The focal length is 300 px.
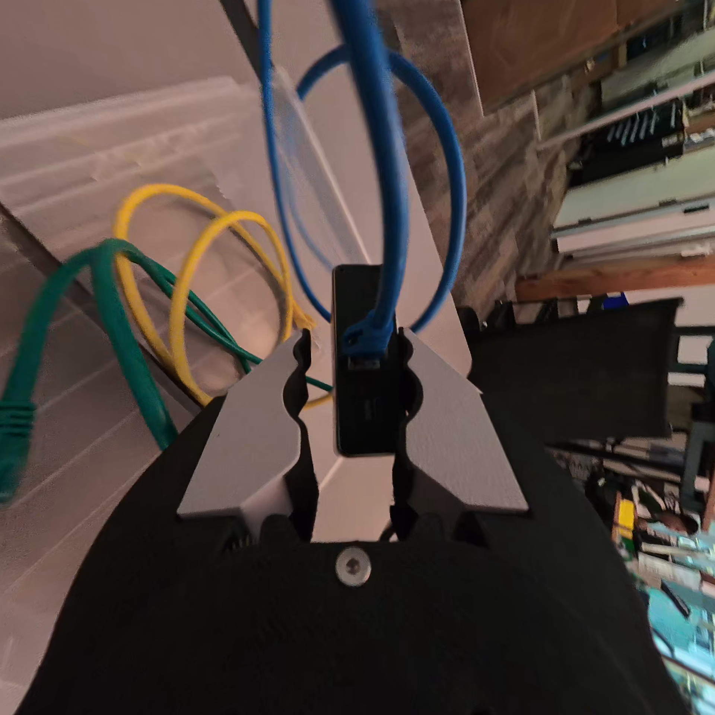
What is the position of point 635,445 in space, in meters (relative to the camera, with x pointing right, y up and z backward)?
(3.276, -1.036, -3.530)

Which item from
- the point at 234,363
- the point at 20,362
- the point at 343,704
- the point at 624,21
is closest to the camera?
the point at 343,704

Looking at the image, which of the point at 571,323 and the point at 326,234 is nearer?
the point at 326,234

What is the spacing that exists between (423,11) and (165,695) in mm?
2439

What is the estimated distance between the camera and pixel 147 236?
0.680ft

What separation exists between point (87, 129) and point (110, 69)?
0.136 meters

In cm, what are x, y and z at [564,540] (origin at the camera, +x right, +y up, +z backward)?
(4.0, -3.5, -5.8)

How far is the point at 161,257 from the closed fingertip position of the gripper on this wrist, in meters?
0.162

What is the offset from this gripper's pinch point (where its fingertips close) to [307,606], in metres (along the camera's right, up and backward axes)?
(-0.006, -0.050, 0.108)

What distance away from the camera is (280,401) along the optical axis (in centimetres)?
9.2

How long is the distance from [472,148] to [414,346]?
248.1 cm

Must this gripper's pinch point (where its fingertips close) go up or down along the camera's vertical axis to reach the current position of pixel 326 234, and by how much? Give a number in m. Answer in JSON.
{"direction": "up", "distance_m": 0.079}

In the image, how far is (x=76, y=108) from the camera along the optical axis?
4.20 inches

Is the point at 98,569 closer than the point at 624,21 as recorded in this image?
Yes

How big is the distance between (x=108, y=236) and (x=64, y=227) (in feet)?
0.072

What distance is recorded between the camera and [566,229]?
3.426 metres

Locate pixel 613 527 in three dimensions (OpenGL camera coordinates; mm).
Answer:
(2461, -1636, -2880)

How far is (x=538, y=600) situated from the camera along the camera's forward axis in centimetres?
4.6

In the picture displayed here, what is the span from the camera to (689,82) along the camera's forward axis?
7.444 feet

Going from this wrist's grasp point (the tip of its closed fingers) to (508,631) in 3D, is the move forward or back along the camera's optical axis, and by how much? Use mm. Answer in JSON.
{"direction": "back", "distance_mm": 111}

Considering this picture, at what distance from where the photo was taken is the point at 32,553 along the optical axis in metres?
0.176

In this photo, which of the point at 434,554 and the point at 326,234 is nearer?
the point at 434,554

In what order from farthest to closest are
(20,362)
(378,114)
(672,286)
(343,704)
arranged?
(672,286) → (20,362) → (378,114) → (343,704)

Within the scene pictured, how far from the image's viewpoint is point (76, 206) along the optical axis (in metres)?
0.158

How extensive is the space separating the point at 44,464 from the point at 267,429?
19.2 cm

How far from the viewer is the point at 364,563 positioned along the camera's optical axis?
0.052 m
